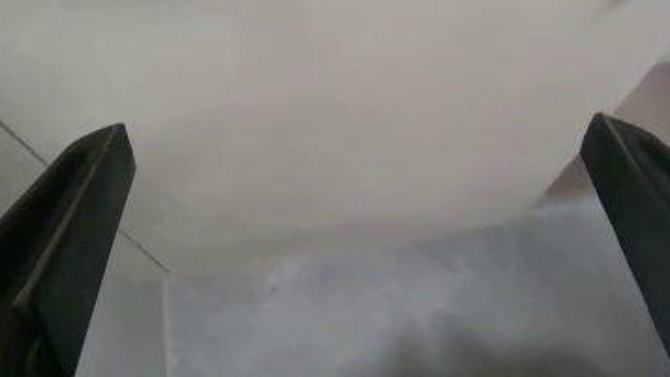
The distance from the camera to point (x=443, y=347) is 28.2 in.
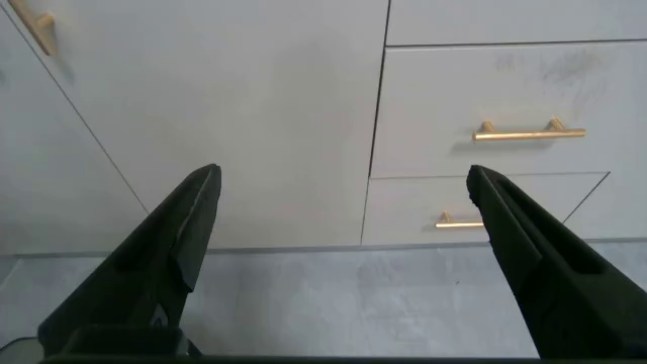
The distance from the camera to point (x=331, y=322) is 25.2 in.
